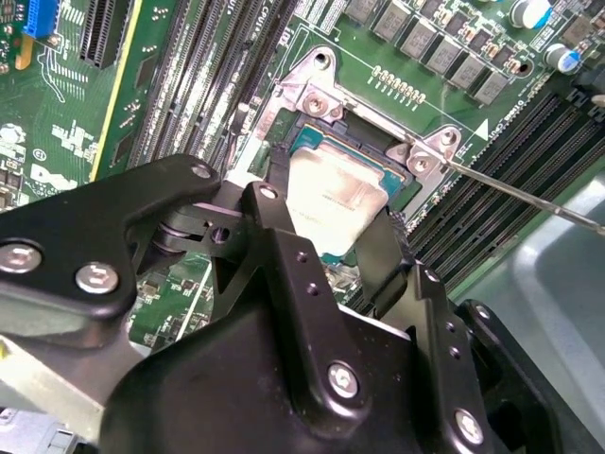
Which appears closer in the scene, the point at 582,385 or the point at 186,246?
the point at 186,246

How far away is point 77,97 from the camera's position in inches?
5.44

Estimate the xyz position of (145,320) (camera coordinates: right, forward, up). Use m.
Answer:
(-0.088, 0.210, -0.053)

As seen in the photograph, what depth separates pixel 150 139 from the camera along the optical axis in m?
0.143

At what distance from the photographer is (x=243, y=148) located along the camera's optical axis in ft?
0.478

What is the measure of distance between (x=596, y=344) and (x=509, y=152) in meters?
0.074

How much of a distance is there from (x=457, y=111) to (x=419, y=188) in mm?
33

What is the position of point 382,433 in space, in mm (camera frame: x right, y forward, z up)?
(14, 65, -37)

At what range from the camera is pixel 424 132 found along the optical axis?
0.464 feet

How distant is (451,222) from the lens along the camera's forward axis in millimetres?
164

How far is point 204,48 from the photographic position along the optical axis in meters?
0.125

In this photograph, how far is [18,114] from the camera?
0.467ft

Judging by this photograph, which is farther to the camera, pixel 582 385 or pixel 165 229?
pixel 582 385

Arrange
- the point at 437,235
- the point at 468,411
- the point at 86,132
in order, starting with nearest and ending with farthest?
the point at 468,411
the point at 86,132
the point at 437,235

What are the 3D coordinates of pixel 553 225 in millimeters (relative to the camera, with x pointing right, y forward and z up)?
(110, 161, 0)

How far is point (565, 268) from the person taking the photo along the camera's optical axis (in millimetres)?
150

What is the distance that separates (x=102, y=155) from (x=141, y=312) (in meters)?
0.117

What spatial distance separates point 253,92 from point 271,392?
4.11 inches

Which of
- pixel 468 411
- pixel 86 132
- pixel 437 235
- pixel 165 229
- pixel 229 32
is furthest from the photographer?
pixel 437 235

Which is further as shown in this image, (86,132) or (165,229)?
(86,132)

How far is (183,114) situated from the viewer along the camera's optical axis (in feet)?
0.452

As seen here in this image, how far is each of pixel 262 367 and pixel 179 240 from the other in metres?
0.051
